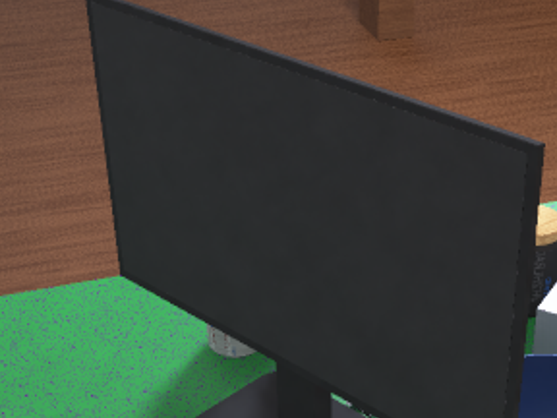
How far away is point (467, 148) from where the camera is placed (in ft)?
2.921

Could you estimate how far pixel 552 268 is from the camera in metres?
1.389

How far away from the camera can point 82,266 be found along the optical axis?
9.601 ft

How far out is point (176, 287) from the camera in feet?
4.136

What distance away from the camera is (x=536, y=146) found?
0.842 m

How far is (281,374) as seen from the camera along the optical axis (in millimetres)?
1198

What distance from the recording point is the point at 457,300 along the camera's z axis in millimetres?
958

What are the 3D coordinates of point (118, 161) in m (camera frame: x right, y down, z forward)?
(-0.169, -0.050, 1.250)

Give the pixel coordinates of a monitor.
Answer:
(320,256)

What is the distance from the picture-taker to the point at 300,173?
104.3cm
